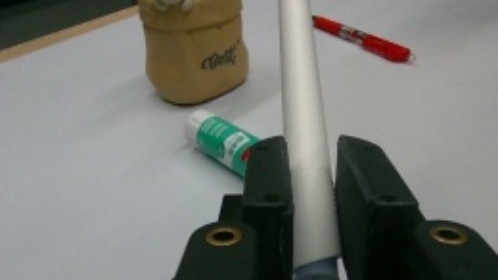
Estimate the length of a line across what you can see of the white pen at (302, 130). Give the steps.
Real size ≈ 1.3 cm
Edge pixels: (285, 131), (327, 129)
Apparent size = √((327 − 285)² + (131 − 129)²) = 42 px
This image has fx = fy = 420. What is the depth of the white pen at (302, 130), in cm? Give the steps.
Depth = focal length × real size ÷ apparent size = 420 × 1.3 ÷ 42 = 13.0 cm
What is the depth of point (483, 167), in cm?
25.4
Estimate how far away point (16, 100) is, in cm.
36.4
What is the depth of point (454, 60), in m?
0.369
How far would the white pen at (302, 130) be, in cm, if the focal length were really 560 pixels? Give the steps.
Depth = focal length × real size ÷ apparent size = 560 × 1.3 ÷ 42 = 17.3 cm
